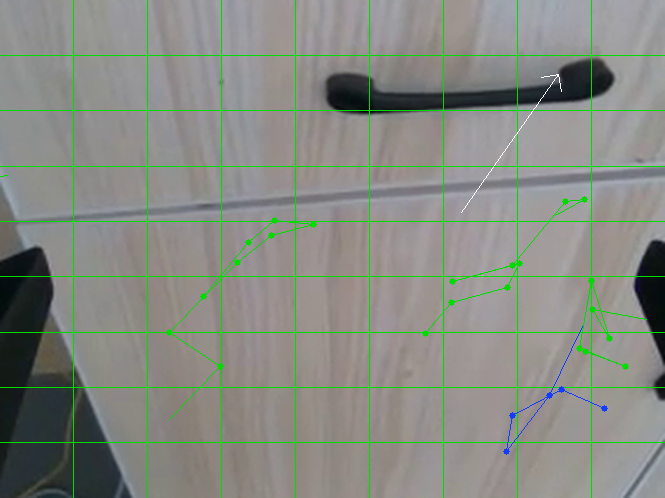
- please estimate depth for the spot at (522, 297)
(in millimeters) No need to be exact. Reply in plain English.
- 488 mm or so.
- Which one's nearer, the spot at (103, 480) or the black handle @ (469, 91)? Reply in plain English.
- I'd say the black handle @ (469, 91).
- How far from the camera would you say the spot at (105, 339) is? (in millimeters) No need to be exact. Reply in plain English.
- About 444 mm.
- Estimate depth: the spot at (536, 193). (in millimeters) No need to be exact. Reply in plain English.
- 406 mm or so.
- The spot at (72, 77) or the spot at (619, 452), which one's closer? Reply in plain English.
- The spot at (72, 77) is closer.
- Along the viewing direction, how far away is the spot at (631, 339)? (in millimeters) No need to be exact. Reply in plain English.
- Estimated at 554 mm.
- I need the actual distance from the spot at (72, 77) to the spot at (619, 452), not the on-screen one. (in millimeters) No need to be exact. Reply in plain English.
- It's about 608 mm.
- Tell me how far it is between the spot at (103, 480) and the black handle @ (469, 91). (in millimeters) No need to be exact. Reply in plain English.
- I get 1017 mm.
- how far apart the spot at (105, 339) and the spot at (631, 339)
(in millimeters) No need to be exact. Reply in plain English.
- Roughly 368 mm in a straight line.
